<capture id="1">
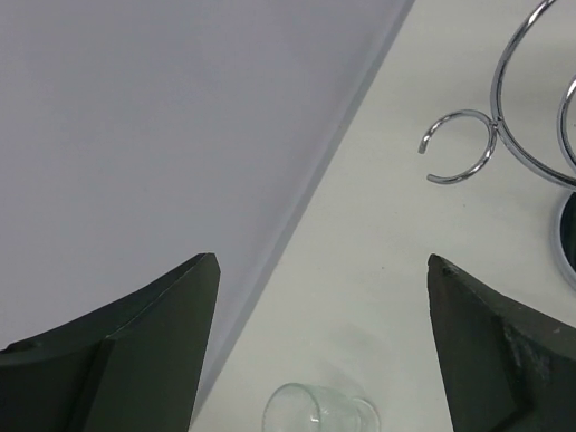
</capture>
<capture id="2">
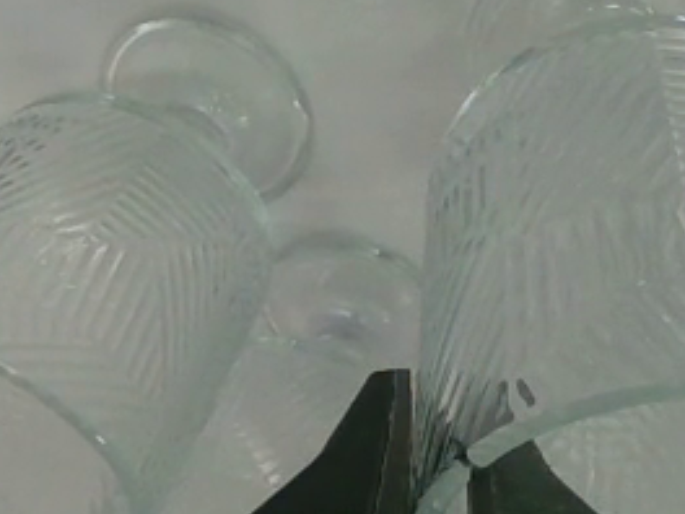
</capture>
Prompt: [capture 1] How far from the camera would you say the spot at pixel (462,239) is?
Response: About 45.7 centimetres from the camera.

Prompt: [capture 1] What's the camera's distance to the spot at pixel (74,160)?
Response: It's roughly 46.1 centimetres from the lens.

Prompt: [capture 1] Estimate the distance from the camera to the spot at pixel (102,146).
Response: The depth is 47.3 centimetres.

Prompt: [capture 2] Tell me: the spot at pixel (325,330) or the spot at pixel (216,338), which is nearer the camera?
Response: The spot at pixel (216,338) is closer.

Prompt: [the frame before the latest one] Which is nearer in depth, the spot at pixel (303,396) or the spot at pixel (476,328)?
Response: Pretty sure it's the spot at pixel (476,328).

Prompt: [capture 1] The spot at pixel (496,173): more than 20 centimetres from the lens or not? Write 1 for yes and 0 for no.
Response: 1

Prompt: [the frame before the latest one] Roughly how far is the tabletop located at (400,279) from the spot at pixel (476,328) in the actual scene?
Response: About 40.3 centimetres, straight-line.

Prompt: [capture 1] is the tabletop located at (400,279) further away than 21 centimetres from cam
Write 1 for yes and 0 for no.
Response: 1

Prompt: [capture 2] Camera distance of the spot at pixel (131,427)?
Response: Estimated at 17.1 centimetres.

